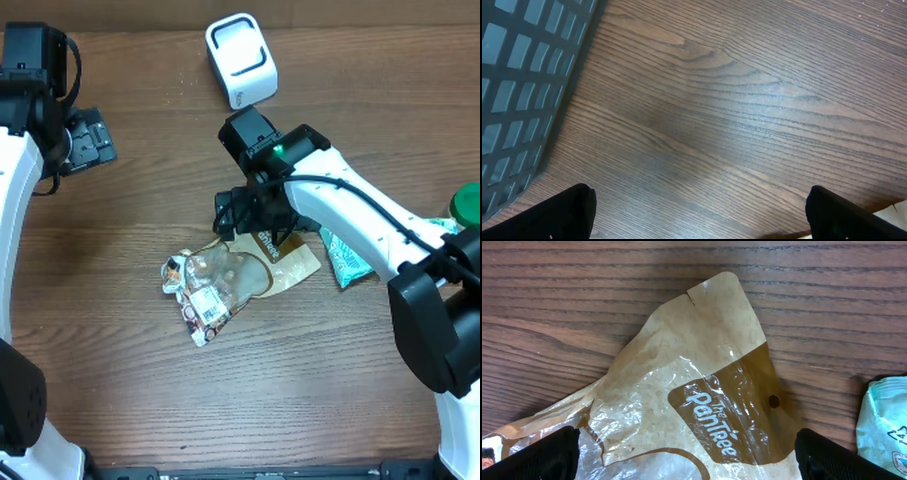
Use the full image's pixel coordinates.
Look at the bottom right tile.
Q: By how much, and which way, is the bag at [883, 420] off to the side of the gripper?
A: 98 millimetres right
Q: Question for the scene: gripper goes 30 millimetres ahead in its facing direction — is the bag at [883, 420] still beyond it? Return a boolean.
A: False
